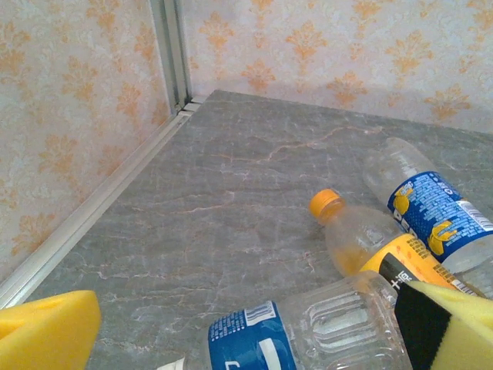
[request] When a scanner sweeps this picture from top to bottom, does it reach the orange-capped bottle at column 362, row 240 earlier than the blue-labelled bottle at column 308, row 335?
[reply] Yes
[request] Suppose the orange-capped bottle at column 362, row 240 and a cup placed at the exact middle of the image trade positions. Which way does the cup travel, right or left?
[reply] Right
